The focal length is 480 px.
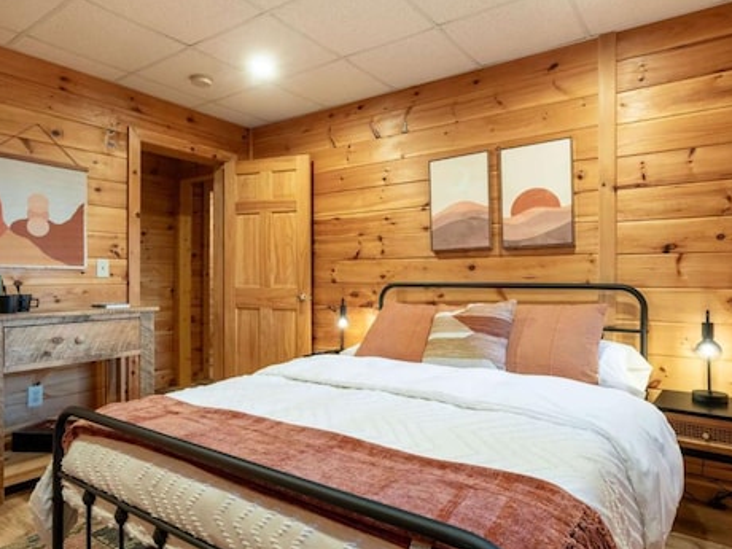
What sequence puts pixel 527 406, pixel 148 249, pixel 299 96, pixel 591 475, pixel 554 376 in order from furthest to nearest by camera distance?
pixel 148 249, pixel 299 96, pixel 554 376, pixel 527 406, pixel 591 475

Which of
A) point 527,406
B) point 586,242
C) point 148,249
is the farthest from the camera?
point 148,249

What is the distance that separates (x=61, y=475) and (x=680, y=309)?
9.25 feet

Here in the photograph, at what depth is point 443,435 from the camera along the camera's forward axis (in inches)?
56.3

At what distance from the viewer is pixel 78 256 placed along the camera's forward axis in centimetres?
307

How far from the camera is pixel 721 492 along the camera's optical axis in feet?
7.81

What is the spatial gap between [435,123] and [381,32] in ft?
2.64

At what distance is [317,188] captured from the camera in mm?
3883

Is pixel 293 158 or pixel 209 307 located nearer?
pixel 293 158

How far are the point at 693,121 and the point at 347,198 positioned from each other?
2.17 meters

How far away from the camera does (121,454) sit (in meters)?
1.41

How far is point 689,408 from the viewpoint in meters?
2.13

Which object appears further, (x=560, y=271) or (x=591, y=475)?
(x=560, y=271)

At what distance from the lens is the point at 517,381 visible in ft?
6.68

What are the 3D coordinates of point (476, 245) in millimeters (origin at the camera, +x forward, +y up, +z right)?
(3090, 180, 699)

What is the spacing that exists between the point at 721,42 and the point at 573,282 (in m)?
1.37

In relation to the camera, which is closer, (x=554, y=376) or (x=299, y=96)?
(x=554, y=376)

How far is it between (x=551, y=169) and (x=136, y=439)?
253cm

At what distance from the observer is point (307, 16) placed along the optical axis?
2502 mm

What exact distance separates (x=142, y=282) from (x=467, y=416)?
390cm

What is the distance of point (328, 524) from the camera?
0.99 meters

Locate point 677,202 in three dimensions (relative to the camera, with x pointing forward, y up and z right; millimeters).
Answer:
(2516, 364, 1588)

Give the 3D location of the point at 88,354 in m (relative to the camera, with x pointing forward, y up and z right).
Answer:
(2.71, -0.45, -1.58)
